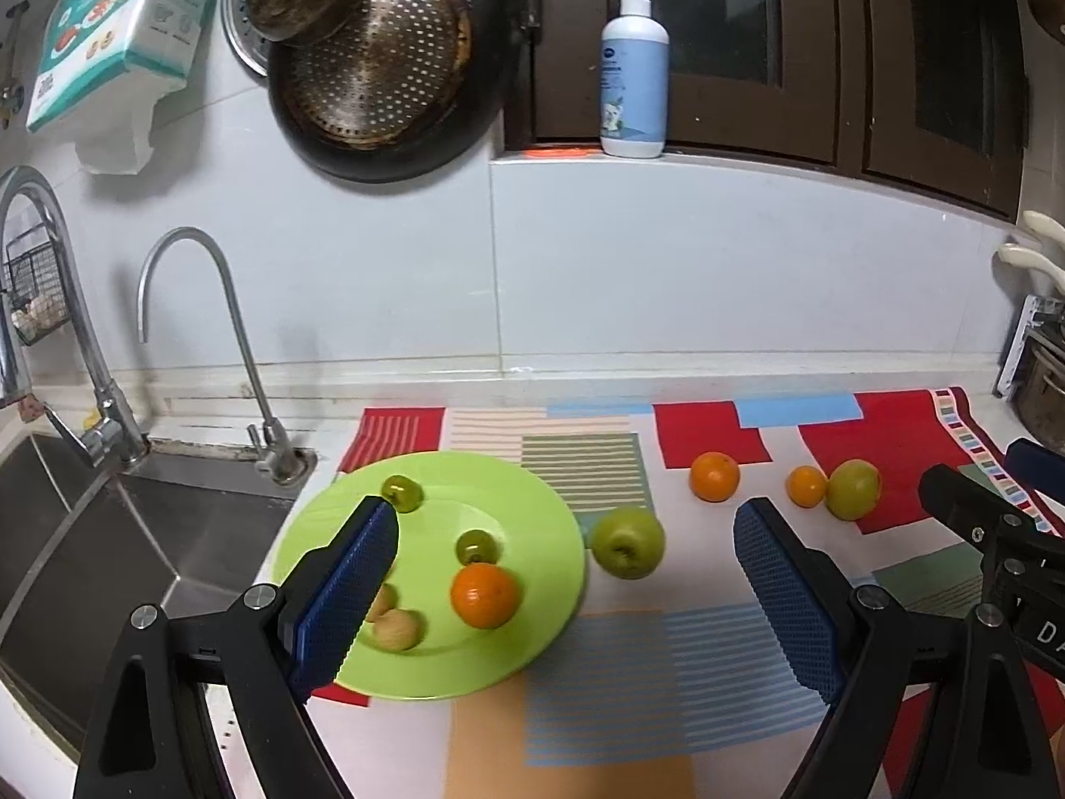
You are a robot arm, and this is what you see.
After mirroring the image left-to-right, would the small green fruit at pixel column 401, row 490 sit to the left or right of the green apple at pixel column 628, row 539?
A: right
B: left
A

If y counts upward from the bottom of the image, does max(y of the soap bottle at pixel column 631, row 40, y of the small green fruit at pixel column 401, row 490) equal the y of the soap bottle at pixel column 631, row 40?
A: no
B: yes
B

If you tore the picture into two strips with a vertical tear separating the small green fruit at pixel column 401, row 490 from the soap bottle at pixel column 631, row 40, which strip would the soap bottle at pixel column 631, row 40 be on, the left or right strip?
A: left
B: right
B

